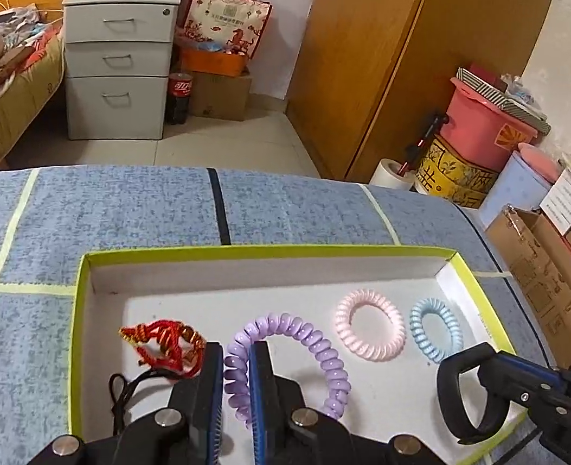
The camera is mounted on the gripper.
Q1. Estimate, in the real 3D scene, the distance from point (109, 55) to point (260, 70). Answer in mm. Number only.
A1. 824

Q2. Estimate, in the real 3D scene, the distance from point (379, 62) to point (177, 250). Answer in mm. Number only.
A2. 980

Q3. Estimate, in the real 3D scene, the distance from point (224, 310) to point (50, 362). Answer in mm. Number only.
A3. 103

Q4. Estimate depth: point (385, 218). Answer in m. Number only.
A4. 0.311

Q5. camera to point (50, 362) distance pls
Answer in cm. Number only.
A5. 12.9

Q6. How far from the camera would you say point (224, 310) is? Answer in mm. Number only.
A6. 187

